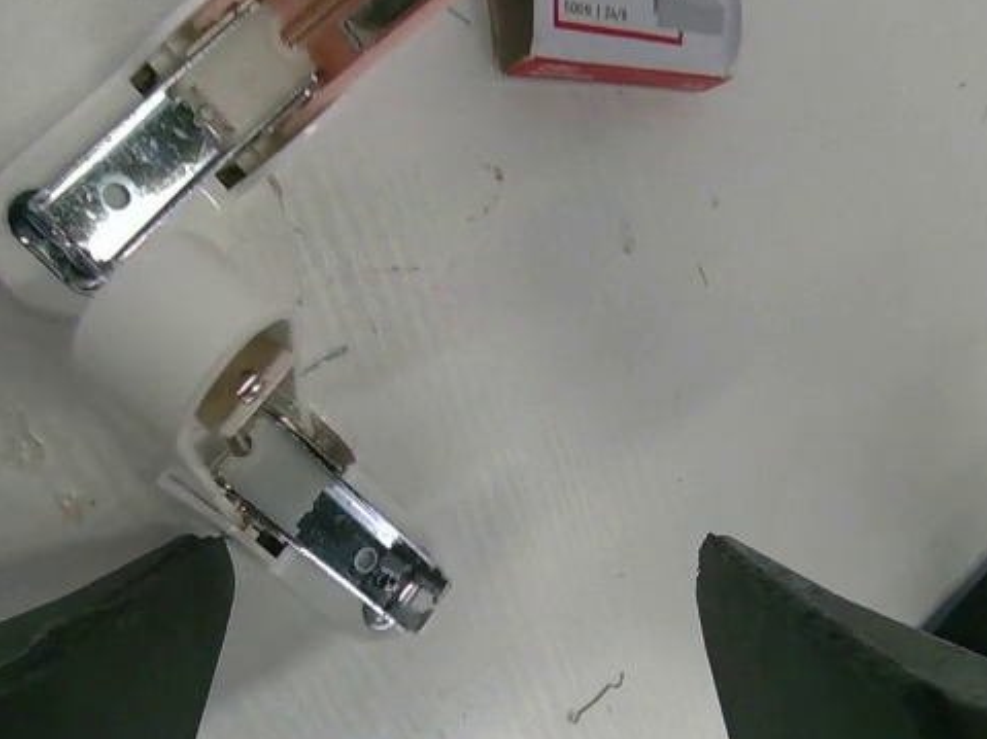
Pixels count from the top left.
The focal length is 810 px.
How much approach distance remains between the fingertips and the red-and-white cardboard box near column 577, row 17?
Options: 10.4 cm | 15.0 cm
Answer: 10.4 cm
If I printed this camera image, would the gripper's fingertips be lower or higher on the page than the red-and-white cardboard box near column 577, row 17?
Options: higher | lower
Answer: lower
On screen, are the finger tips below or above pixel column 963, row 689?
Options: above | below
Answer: above
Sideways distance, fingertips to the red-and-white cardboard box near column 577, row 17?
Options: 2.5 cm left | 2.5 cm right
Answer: 2.5 cm right
